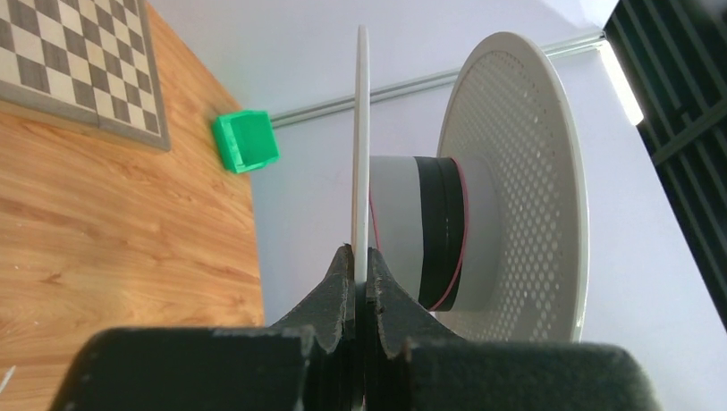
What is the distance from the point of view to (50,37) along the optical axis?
1.348ft

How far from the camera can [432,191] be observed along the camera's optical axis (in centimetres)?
16.8

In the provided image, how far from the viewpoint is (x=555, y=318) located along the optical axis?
0.397 feet

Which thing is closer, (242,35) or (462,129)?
(462,129)

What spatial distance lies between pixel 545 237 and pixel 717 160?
8.637 feet

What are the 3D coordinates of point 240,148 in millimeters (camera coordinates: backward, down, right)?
(-916, -134, -292)

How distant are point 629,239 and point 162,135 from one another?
3.072 ft

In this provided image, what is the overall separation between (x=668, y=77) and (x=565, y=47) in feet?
6.03

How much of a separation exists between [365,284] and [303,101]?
982 millimetres

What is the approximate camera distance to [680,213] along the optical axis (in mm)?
2358

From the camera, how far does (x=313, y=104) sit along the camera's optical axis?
3.436 feet

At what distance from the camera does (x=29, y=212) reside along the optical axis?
1.213 feet

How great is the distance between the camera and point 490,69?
179mm

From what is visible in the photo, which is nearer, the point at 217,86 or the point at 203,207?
the point at 203,207

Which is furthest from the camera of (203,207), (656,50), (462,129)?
(656,50)

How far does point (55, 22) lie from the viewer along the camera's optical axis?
42.3 centimetres

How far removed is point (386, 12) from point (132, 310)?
704 mm

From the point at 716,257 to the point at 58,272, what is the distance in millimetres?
2904

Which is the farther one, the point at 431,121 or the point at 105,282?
the point at 431,121

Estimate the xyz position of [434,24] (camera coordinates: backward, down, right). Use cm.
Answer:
(-85.5, -40.0, 15.6)

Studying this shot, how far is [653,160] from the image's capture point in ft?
8.10

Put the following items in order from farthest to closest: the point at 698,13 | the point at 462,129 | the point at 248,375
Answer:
the point at 698,13, the point at 462,129, the point at 248,375

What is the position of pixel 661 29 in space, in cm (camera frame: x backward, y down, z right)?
(-221.6, -101.4, 171.8)
